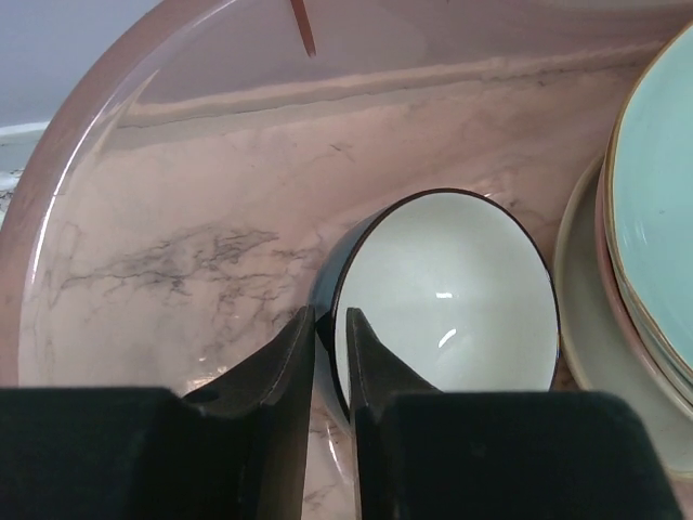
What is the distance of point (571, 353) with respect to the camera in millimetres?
190

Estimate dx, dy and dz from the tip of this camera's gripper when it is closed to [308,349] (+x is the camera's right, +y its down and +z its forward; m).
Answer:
(-0.005, 0.005, -0.030)

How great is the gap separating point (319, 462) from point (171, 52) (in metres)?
0.206

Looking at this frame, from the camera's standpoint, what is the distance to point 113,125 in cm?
9.7

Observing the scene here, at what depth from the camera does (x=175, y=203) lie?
0.262 meters

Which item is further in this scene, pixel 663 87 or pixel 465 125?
pixel 465 125

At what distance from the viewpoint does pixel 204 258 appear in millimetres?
254

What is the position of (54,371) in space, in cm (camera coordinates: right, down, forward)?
(-17.6, 6.3, 25.1)

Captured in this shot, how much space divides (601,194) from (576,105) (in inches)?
4.13

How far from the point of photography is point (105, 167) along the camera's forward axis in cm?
27.1

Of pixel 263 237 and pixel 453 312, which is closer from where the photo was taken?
pixel 453 312

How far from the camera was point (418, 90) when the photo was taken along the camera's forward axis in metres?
0.261

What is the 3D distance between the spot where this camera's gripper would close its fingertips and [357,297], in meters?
0.028

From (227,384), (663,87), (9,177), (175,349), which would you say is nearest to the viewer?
(227,384)

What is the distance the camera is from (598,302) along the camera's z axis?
18.1 centimetres

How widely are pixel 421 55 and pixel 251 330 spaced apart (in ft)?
0.650

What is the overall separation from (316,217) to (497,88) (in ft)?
0.444

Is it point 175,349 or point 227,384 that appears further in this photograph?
point 175,349

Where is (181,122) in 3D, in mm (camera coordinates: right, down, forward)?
(-108, -92, 271)

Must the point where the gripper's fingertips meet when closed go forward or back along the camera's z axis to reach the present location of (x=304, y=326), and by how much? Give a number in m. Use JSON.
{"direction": "back", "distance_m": 0.026}

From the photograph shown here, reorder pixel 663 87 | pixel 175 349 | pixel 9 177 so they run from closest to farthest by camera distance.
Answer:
pixel 663 87 < pixel 175 349 < pixel 9 177

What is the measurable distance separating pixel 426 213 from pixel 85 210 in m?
0.219

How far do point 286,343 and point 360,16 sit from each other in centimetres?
22.4

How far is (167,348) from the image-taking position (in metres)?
0.247

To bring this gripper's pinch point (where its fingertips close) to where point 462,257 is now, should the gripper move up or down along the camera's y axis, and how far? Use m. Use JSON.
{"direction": "up", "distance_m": 0.022}

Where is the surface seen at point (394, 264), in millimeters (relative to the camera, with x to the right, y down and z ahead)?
(19, 0, 180)

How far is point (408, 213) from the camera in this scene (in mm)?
176
